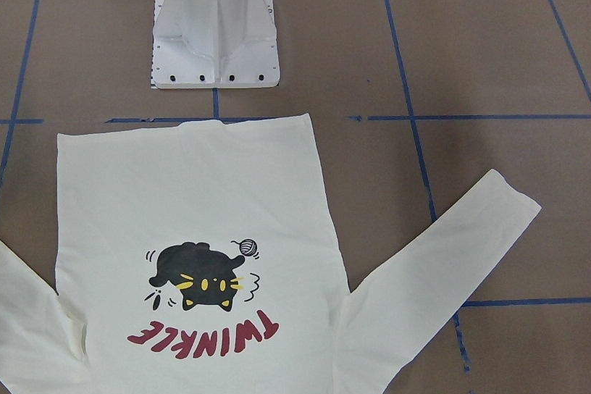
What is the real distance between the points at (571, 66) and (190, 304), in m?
0.998
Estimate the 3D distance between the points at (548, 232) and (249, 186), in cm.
56.0
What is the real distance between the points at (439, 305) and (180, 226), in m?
0.470
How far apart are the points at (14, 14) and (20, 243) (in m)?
0.553
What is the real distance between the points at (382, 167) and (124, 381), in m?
0.609
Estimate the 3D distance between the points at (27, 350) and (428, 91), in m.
0.923
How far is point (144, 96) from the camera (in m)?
1.014
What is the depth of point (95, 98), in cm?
100.8
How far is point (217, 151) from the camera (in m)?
0.961
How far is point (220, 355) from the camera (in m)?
0.803
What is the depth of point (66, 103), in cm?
100.2
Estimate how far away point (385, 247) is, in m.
0.895
